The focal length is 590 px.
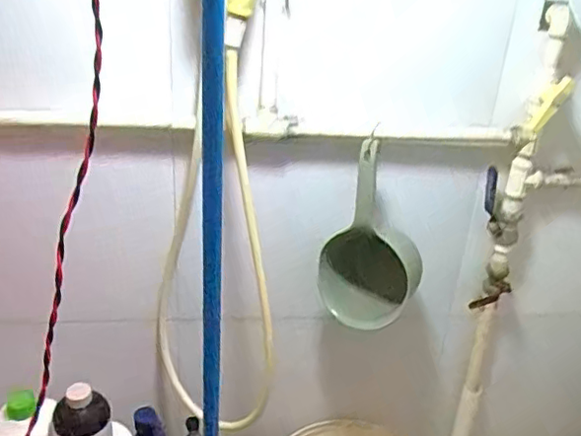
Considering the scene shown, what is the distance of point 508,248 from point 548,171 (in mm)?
125

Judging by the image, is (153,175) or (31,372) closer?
(153,175)

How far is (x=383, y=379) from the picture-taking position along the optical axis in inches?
38.57

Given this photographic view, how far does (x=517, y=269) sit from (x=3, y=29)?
0.762 metres

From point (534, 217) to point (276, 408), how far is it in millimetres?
512

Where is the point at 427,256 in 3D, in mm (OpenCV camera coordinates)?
(202, 57, 868)

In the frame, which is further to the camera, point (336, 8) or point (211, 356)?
point (336, 8)

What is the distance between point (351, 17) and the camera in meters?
0.811

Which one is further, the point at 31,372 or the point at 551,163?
the point at 31,372

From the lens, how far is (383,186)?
78.5 cm

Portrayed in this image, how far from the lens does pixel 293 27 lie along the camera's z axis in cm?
73.1

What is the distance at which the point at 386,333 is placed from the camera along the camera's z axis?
3.070 feet

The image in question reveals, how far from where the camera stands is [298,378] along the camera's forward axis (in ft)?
3.190

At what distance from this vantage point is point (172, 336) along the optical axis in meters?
0.954

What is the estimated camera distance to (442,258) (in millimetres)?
874

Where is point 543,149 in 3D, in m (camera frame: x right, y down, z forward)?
(0.359, -0.098, 0.838)

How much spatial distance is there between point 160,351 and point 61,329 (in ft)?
0.523

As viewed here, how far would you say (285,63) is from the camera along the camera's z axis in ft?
2.474

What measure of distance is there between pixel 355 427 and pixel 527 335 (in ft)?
1.068

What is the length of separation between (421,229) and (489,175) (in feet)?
0.390

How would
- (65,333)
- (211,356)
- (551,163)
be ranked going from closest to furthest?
(211,356) < (551,163) < (65,333)

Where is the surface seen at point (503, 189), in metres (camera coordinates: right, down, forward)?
(0.299, -0.039, 0.827)

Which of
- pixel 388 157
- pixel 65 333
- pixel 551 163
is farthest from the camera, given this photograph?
pixel 65 333
